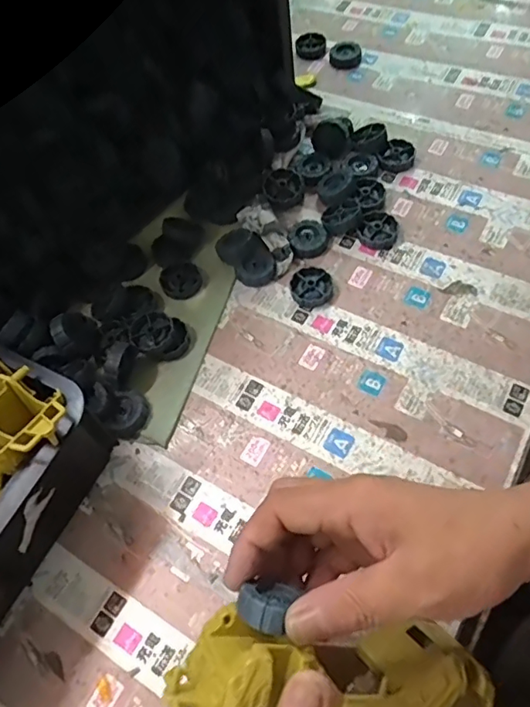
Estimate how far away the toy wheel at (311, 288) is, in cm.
47.3
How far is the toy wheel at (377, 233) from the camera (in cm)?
49.5
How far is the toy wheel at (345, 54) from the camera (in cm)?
63.1
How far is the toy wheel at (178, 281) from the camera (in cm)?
49.2
